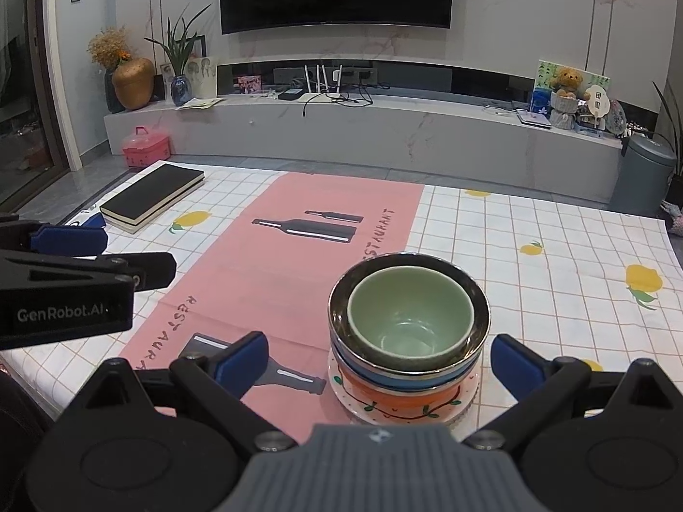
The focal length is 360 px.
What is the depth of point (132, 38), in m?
1.705
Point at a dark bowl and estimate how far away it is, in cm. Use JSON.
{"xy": [479, 306], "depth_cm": 27.8}
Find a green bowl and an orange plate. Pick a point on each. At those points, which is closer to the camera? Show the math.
Green bowl: pixel (410, 316), depth ≈ 31.0 cm
Orange plate: pixel (400, 400), depth ≈ 26.1 cm
Comparison: 26.1 < 31.0
Closer to the camera: orange plate
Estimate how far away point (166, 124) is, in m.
1.795
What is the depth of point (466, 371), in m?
0.253
